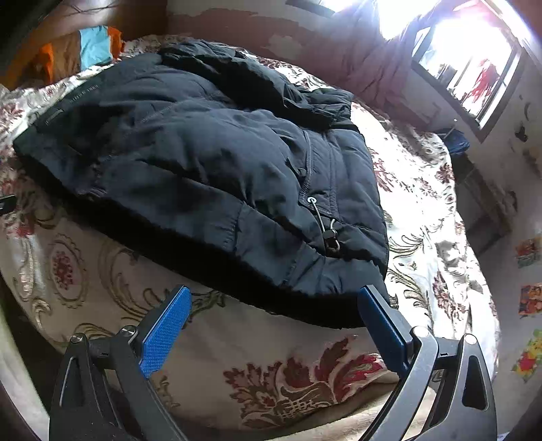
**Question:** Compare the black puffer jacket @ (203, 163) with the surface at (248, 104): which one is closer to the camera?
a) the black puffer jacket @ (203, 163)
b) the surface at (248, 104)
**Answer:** a

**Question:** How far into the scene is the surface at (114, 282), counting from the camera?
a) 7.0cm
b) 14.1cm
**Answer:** b

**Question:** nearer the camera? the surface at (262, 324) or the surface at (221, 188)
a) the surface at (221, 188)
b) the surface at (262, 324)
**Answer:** a

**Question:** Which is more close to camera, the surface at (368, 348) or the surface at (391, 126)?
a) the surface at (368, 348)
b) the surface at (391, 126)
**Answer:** a

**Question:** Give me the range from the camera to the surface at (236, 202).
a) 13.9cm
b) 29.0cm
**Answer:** a

